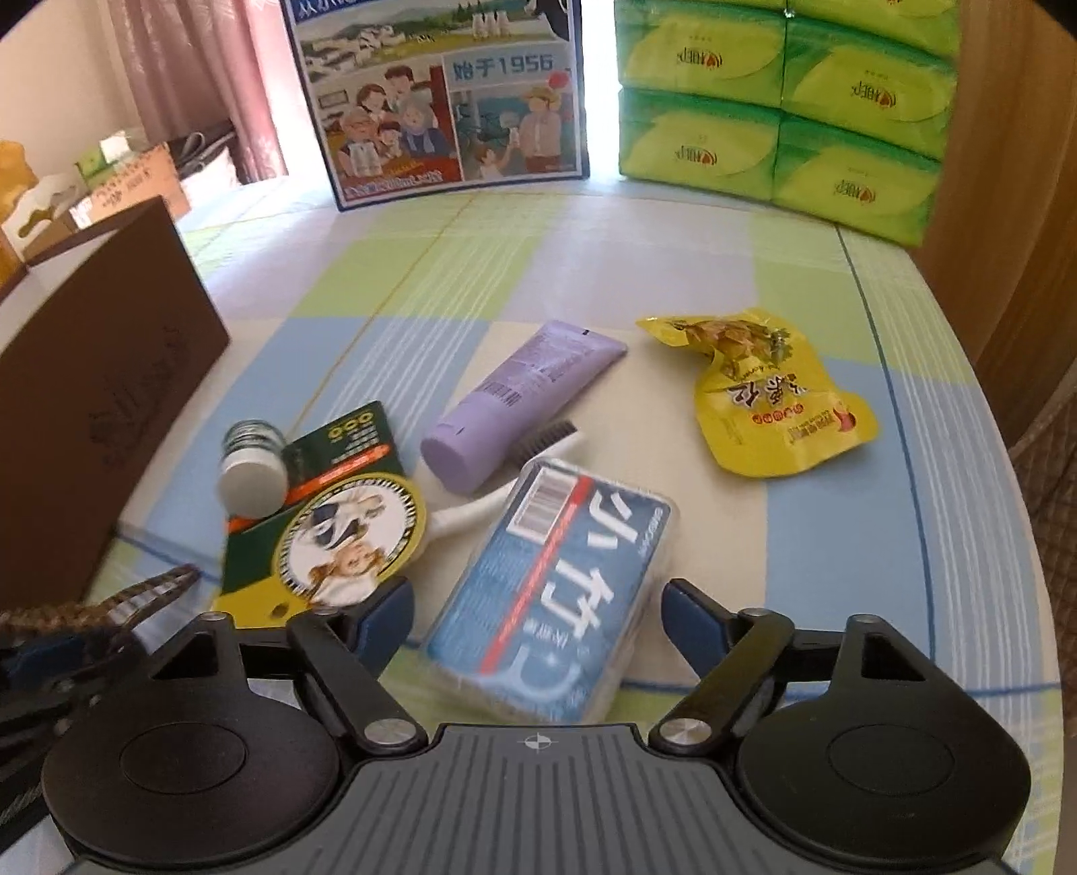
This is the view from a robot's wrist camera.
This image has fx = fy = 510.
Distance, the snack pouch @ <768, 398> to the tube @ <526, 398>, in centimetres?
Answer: 10.5 centimetres
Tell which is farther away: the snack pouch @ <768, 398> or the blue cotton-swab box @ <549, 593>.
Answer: the snack pouch
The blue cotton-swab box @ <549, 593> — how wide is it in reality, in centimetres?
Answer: 5.3 centimetres
